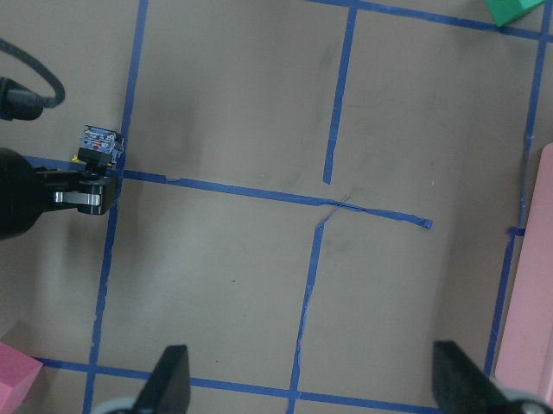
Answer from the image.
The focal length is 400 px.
1. From the end effector's own viewpoint, up or down to point at the pink cube near x=20, y=370?
down
2. Camera distance of the pink cube near x=20, y=370? Measure in millimetres. Leave out the unit.
444
3. Give me the side offset to the pink cube near x=20, y=370, measured from the fingertips. Measure in millimetres. Leave out the unit. Positive means right.
-302
